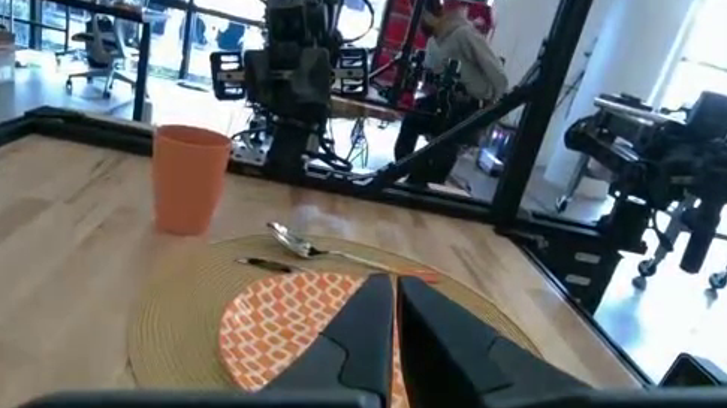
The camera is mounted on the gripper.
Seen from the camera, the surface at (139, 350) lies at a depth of 32.8 centimetres.
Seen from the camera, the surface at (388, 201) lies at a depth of 73.3 centimetres.
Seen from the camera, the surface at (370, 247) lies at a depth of 57.0 centimetres.
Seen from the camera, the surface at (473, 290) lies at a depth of 52.9 centimetres.
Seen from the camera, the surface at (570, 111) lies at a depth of 379.2 centimetres.
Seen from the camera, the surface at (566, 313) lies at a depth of 53.4 centimetres.
